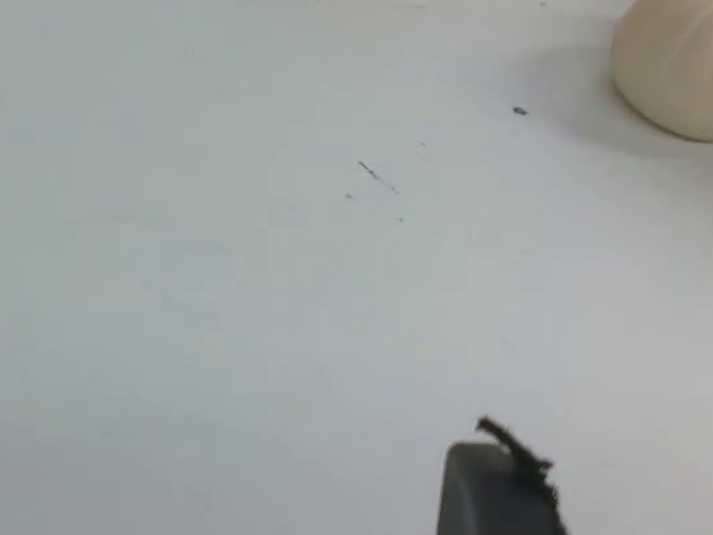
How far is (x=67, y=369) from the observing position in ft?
0.813

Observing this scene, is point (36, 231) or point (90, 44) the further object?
point (90, 44)

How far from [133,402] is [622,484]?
10.7 cm

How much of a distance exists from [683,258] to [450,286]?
71mm

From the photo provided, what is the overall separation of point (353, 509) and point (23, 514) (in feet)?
0.219

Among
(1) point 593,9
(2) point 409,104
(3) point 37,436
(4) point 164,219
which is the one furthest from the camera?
(1) point 593,9

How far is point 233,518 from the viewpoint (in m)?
0.236

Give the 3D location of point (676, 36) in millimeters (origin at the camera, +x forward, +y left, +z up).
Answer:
(358, -90, 66)

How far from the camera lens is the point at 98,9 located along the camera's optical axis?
337 mm

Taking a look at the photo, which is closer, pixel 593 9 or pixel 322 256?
pixel 322 256

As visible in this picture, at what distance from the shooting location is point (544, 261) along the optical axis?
316 mm

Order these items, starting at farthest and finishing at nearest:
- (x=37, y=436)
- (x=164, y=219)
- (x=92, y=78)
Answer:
1. (x=92, y=78)
2. (x=164, y=219)
3. (x=37, y=436)

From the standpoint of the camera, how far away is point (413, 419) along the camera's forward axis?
0.267 metres

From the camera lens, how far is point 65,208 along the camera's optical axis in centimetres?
27.9

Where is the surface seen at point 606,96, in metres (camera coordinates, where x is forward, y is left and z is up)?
(0.377, -0.075, 0.052)

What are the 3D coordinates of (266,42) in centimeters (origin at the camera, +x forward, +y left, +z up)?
(34.9, 2.6, 6.6)

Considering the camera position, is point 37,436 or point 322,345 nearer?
point 37,436

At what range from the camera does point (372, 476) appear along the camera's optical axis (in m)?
0.253

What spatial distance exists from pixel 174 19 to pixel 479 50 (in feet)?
0.315

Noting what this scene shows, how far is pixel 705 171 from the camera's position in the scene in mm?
364

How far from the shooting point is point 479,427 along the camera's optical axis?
26.9cm

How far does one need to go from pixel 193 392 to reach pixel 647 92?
0.181 m

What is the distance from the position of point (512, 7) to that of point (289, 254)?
15.2 centimetres
